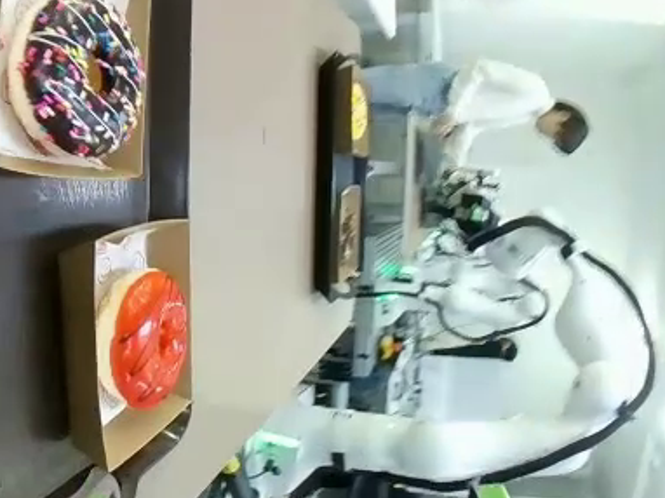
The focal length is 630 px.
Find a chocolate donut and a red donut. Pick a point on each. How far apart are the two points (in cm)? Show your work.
Chocolate donut: pixel (75, 65), depth ≈ 30.0 cm
Red donut: pixel (141, 314), depth ≈ 39.8 cm
Gap in the image plane ≈ 13.2 cm
Depth gap = 39.8 − 30.0 = 9.8 cm
Straight-line distance = √(gap in the image plane² + depth gap²) = √(13.2² + 9.8²) = 16.4 cm
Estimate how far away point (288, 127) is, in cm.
77.5
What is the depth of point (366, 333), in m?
2.660
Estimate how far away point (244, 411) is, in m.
0.708
